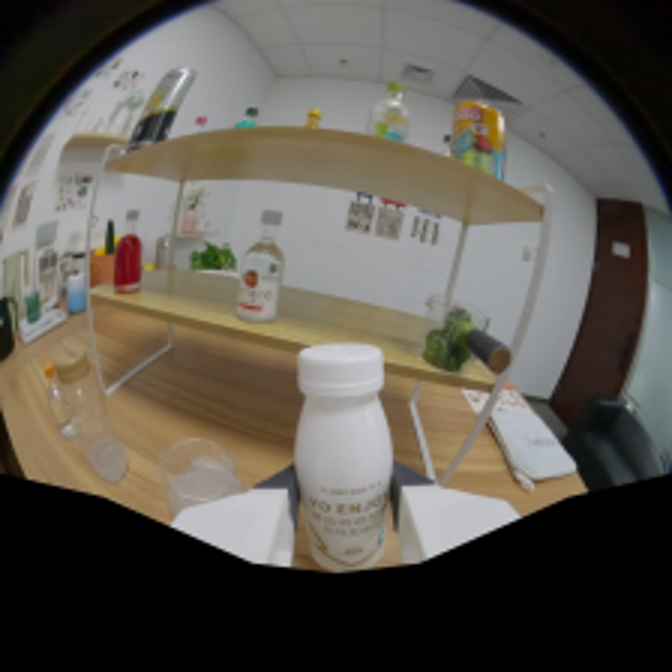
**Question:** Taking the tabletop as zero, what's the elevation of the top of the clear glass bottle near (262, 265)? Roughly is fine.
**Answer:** The top of the clear glass bottle near (262, 265) is 0.25 m above the tabletop.

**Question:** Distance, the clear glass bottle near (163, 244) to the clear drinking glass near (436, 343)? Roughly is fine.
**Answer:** The Euclidean distance from the clear glass bottle near (163, 244) to the clear drinking glass near (436, 343) measures 0.74 m.

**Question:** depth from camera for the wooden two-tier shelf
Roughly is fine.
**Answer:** The camera sees the wooden two-tier shelf at a depth of 0.20 m.

